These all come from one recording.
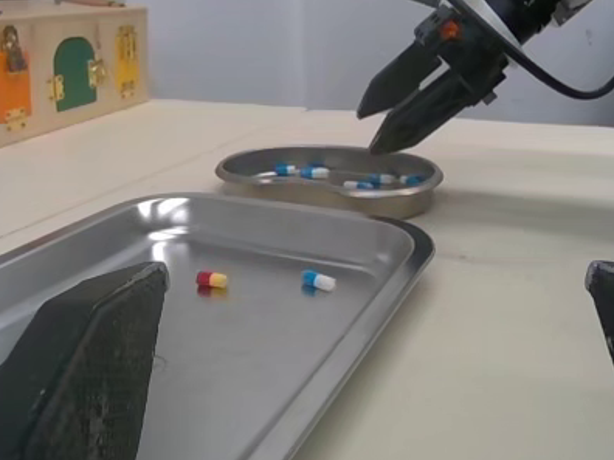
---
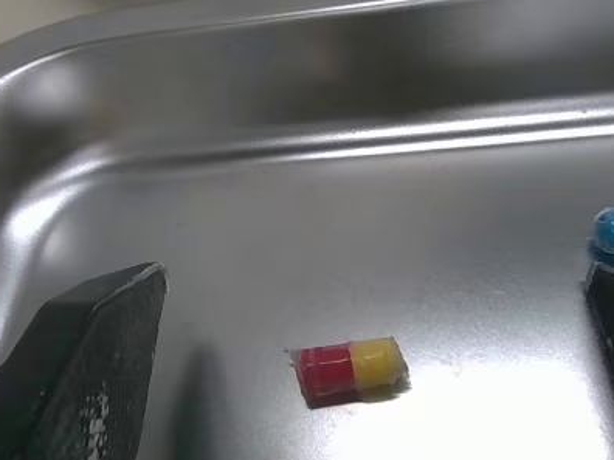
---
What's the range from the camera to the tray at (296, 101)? Approximately 129 millimetres.
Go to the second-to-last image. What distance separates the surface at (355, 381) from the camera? Somewhere near 251 millimetres.
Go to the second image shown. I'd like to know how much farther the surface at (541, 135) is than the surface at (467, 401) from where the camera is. The surface at (541, 135) is farther by 24 millimetres.
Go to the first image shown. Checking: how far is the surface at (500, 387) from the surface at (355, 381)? The distance is about 58 millimetres.
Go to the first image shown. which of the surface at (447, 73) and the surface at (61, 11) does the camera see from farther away The surface at (61, 11) is the farther one.
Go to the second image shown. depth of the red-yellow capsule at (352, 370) It's about 97 millimetres away.
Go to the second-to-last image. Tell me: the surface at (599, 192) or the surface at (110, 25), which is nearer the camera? The closer one is the surface at (599, 192).
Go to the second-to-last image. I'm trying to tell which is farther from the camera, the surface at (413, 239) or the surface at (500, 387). Probably the surface at (413, 239).
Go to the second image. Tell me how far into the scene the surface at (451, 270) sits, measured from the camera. 110 millimetres or so.
